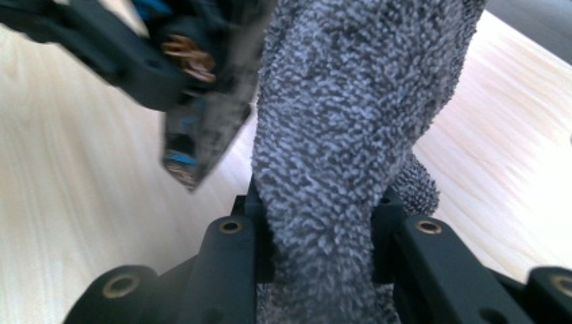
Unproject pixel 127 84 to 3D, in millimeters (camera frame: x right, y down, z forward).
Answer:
(-53, -26, 98)

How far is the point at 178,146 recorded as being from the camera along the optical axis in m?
0.141

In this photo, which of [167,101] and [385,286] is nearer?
[385,286]

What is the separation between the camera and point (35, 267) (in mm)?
213

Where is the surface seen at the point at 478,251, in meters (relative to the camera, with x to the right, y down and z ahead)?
(0.151, 0.071, 0.228)

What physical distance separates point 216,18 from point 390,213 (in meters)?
0.077

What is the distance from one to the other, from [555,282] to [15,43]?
1.544 feet

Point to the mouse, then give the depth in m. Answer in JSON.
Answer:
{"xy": [196, 135], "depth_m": 0.129}

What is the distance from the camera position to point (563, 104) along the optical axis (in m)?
0.305

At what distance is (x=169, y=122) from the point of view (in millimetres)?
128

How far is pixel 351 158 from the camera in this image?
7.1cm

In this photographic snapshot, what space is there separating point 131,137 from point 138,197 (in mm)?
63

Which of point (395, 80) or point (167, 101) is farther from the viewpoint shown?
point (167, 101)

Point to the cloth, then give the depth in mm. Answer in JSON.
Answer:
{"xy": [337, 122], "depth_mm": 70}

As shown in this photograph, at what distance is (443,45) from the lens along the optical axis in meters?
0.068

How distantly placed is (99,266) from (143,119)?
0.441 feet

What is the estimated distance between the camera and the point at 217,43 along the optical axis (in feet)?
0.312

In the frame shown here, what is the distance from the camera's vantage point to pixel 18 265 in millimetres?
214

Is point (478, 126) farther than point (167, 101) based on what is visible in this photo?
Yes
